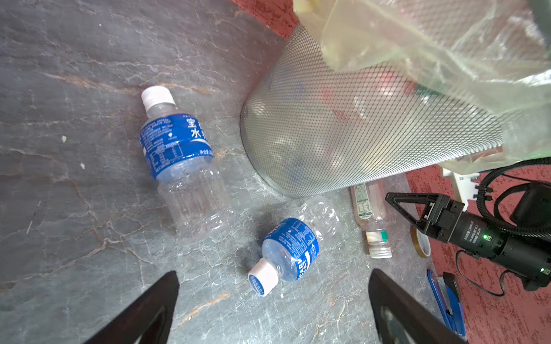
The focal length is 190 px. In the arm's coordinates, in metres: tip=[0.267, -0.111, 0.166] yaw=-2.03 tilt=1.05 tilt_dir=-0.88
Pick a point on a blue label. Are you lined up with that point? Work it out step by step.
Blue label: pixel (173, 139)
Going straight down, the gripper lands at: (185, 277)
Error right in the image ≈ -0.049 m
Error up in the image ≈ 0.112 m
Image right, in the arm's axes = (cos(yaw), sin(yaw)) = (cos(-2.03), sin(-2.03)) = (-0.443, -0.896)
Image up, in the arm's axes = (-sin(yaw), cos(yaw)) = (0.896, -0.443)
Move = error right × image right + error up × image up = -0.049 × (-0.443, -0.896) + 0.112 × (0.896, -0.443) = (0.122, -0.006) m
Goal = tip + move = (0.267, -0.111) + (0.122, -0.006) = (0.389, -0.117) m
Distance to move = √(0.122² + (-0.006)²) = 0.122 m
Lined up (within 0.02 m)? 0.122 ≥ 0.02, so no
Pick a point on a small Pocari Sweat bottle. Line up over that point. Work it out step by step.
Small Pocari Sweat bottle: pixel (293, 244)
Going straight down, the gripper lands at: (185, 277)
Error right in the image ≈ 0.102 m
Error up in the image ≈ 0.031 m
Image right, in the arm's axes = (cos(yaw), sin(yaw)) = (cos(-2.03), sin(-2.03)) = (-0.443, -0.896)
Image up, in the arm's axes = (-sin(yaw), cos(yaw)) = (0.896, -0.443)
Move = error right × image right + error up × image up = 0.102 × (-0.443, -0.896) + 0.031 × (0.896, -0.443) = (-0.017, -0.105) m
Goal = tip + move = (0.267, -0.111) + (-0.017, -0.105) = (0.250, -0.216) m
Distance to move = √((-0.017)² + (-0.105)²) = 0.106 m
Already lined up (within 0.02 m)? 0.106 ≥ 0.02, so no
